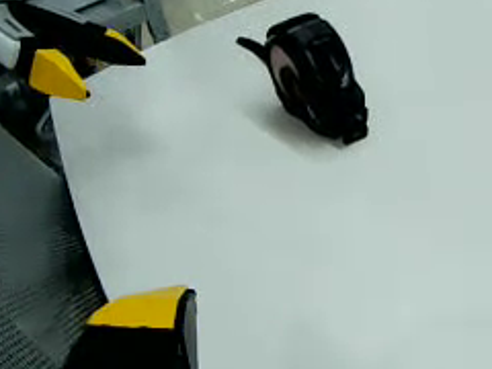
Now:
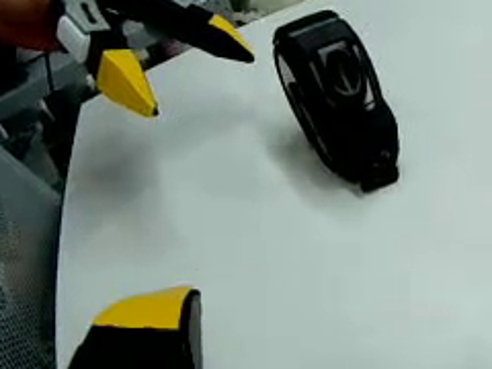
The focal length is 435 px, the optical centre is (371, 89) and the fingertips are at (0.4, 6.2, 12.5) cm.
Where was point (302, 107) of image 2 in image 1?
[293, 85]
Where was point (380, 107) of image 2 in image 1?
[351, 85]
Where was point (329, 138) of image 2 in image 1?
[318, 107]
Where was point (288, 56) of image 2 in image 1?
[285, 46]
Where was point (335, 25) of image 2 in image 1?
[320, 24]
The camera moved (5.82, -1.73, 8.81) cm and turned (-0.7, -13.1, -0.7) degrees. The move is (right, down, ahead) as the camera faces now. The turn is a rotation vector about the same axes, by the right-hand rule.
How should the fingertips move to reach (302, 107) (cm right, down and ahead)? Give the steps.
Match in image 1: (293, 85)
Lens distortion: small
With the camera's turn undone = (293, 85) rotated by (0.7, 13.1, 0.7) degrees = (393, 79)
Disparity in x = 393 - 302 = 91 px
Pixels from centre = 393 - 371 = 22 px
Depth = (focal length * move right - pixels from centre * move ahead) / disparity = (435 * 5.82 - 22 * 8.81) / 91 = (2531.7 - 193.82) / 91 = 2337.88 / 91 = 25.7 cm
Right of the camera = (x - centre x) * depth / focal length = (302 - 371) * 25.7 / 435 = -4.1 cm
Down from the camera = (y - centre y) * depth / focal length = (107 - 89) * 25.7 / 435 = 1.1 cm
Offset = (right, down, depth) - fingertips = (-4.1, 1.1, 25.7) - (0.4, 6.2, 12.5) = (-4.5, -5.1, 13.2) cm
Between the fingers? no
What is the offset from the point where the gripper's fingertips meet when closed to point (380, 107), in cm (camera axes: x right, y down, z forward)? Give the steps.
Match in image 1: (351, 85)
Lens distortion: small
With the camera's turn undone = (351, 85) rotated by (0.7, 13.1, 0.7) degrees = (451, 80)
Disparity in x = 451 - 380 = 71 px
Pixels from centre = 451 - 371 = 80 px
Depth = (focal length * move right - pixels from centre * move ahead) / disparity = (435 * 5.82 - 80 * 8.81) / 71 = (2531.7 - 704.8) / 71 = 1826.9 / 71 = 25.7 cm
Right of the camera = (x - centre x) * depth / focal length = (380 - 371) * 25.7 / 435 = 0.5 cm
Down from the camera = (y - centre y) * depth / focal length = (107 - 89) * 25.7 / 435 = 1.1 cm
Offset = (right, down, depth) - fingertips = (0.5, 1.1, 25.7) - (0.4, 6.2, 12.5) = (0.1, -5.1, 13.2) cm
Between the fingers? no
